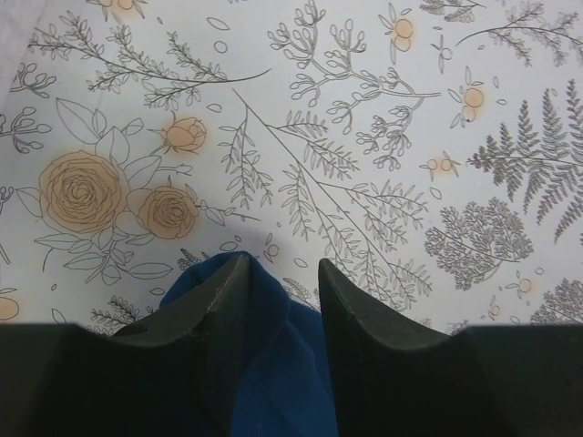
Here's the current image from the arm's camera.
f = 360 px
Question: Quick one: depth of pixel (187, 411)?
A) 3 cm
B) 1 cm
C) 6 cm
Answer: C

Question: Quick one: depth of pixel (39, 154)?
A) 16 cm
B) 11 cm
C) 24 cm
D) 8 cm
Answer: A

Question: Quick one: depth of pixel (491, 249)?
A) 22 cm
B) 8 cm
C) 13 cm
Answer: A

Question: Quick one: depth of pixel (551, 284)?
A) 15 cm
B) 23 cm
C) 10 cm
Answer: B

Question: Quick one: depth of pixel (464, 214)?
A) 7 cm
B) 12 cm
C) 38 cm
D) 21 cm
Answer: D

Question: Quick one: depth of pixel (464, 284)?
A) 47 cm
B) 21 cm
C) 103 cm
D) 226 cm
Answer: B

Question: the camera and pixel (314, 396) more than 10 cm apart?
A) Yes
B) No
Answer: A

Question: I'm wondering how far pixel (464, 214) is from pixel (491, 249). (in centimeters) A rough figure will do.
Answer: 3 cm

